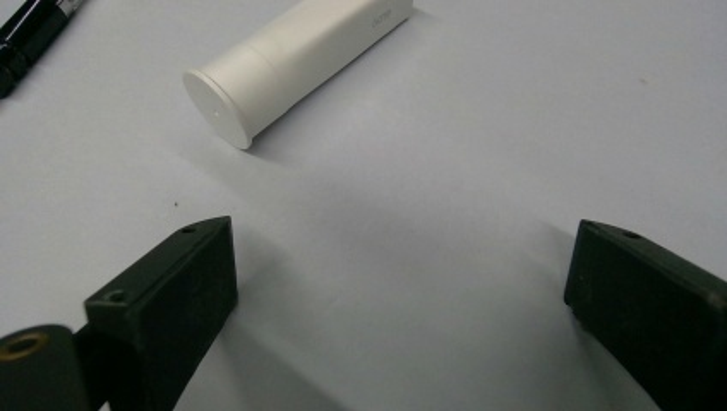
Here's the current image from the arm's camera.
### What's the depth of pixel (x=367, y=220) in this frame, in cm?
10.8 centimetres.

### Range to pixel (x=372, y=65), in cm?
13.7 centimetres.

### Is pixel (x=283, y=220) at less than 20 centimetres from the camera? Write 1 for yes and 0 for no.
1

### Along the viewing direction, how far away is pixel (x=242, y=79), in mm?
103 millimetres.

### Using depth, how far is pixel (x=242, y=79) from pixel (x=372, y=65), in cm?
5.3 centimetres.

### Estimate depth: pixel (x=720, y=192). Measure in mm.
111 millimetres.

